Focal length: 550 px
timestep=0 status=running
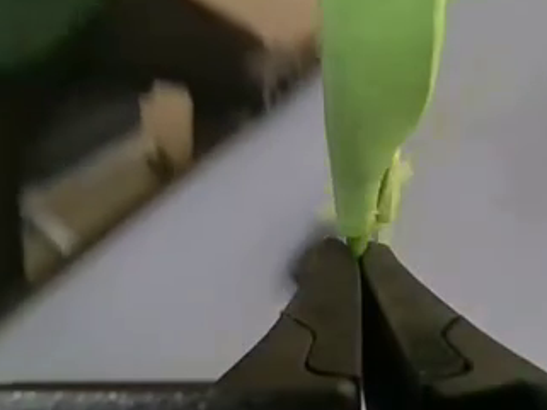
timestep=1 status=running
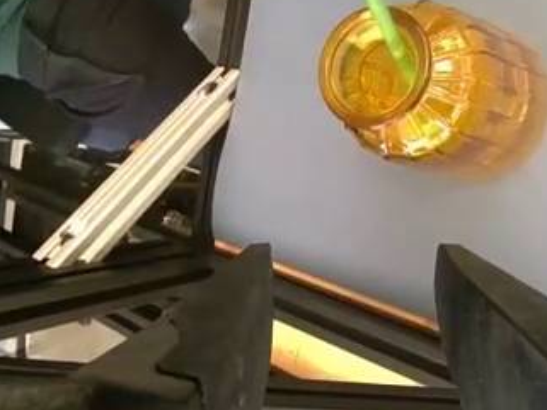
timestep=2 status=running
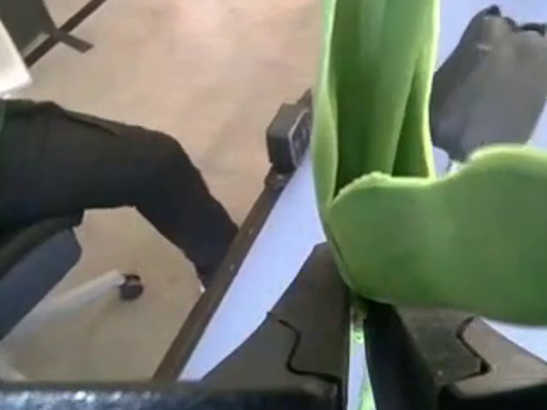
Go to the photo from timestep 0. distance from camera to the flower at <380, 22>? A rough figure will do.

8 centimetres

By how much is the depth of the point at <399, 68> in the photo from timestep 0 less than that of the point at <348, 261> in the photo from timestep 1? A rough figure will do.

20 centimetres

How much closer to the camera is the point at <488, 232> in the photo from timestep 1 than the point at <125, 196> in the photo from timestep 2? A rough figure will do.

73 centimetres

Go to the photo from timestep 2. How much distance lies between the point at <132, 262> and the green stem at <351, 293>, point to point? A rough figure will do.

150 centimetres

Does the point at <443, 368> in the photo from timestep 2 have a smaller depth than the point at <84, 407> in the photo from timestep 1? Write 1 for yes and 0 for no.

0

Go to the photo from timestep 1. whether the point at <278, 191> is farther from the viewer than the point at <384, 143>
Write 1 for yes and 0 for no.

1

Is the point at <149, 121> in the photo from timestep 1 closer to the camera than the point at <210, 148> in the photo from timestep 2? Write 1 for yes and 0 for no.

1

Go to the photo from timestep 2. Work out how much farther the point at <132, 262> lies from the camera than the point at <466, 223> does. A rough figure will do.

145 centimetres

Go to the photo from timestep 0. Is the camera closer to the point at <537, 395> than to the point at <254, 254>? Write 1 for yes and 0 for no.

1

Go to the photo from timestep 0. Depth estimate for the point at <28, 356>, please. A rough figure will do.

36 centimetres

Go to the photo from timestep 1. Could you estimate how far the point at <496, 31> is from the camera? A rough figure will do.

22 centimetres

